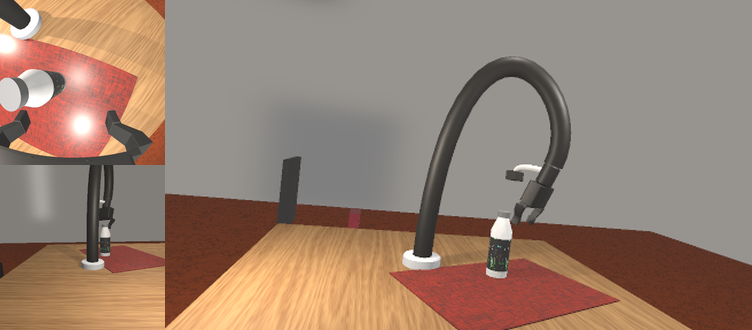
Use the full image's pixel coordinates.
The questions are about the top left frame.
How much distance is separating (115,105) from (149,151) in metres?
1.52

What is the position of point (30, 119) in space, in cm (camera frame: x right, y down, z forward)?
(-13.4, 9.7, 22.7)

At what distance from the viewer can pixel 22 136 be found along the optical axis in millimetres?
232

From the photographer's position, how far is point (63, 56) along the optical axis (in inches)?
8.44

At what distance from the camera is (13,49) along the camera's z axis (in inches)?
8.48

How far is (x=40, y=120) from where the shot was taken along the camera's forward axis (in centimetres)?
22.6

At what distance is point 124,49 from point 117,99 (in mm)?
116

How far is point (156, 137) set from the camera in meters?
0.97

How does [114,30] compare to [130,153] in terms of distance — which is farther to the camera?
[114,30]

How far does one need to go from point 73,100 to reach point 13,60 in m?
0.19

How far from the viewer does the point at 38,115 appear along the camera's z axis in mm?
225

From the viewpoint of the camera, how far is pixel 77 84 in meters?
0.22

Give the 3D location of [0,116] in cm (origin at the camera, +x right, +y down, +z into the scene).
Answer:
(-25.6, 10.9, 23.0)

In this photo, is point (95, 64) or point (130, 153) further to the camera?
point (95, 64)

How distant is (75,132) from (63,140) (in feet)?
0.14

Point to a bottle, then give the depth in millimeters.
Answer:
(36, 86), 95 millimeters

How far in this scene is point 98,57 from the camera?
8.49 inches
